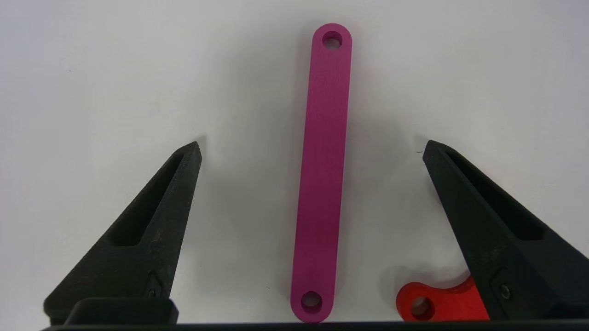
How much distance separates the camera from point (437, 188) in cm? Tell me briefly.
Answer: Close to 11.0 cm.
the depth at the red curve @ (432, 303) in cm? Tell me briefly.
Answer: 12.2 cm, roughly.
what is distance of point (488, 106) to the camera
(Unit: cm) Tell me briefly.
Answer: 13.8 cm from the camera.
Guess how far the pink strip @ (322, 175) is from the lens. (Unit: cm) Tell me briefly.
Answer: 12.8 cm or so.
Tell me the distance from the viewpoint to point (277, 303). (Unit: cm) Answer in a sentence.
Answer: It's roughly 12.9 cm from the lens.
